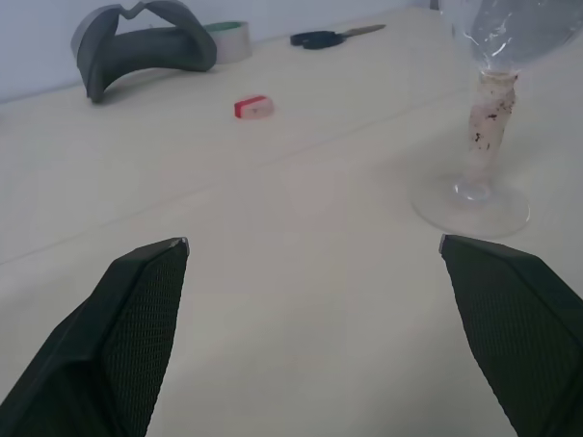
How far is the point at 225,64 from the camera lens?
0.545m

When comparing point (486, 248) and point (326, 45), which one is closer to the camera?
point (486, 248)

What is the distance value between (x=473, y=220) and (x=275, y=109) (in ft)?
0.768

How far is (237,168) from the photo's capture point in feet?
0.950

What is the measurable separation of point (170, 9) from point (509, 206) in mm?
421

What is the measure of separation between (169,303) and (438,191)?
0.204 m

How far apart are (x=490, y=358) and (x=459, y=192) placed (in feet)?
0.562

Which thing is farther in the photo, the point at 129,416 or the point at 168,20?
the point at 168,20

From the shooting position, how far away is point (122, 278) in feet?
0.233

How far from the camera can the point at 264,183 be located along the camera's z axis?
0.269 metres

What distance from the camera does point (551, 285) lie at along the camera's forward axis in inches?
2.71

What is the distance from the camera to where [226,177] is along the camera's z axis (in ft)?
0.923

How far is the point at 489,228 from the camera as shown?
0.214 meters

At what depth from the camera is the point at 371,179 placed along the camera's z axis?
0.262 m

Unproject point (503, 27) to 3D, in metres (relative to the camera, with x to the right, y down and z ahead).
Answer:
(0.091, -0.082, 0.163)

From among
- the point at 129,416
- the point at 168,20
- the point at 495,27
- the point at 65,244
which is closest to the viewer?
the point at 129,416

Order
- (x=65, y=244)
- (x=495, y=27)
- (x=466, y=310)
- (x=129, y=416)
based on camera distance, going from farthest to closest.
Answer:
(x=65, y=244)
(x=495, y=27)
(x=466, y=310)
(x=129, y=416)

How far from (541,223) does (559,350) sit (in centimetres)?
18.0

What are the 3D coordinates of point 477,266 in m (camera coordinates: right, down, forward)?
(0.042, 0.011, 0.086)

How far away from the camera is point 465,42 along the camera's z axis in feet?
0.584

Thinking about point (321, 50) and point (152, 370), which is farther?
point (321, 50)

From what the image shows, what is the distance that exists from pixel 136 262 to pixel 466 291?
7.5cm

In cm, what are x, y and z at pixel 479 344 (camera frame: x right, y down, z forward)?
(4.1, 2.8, 8.3)
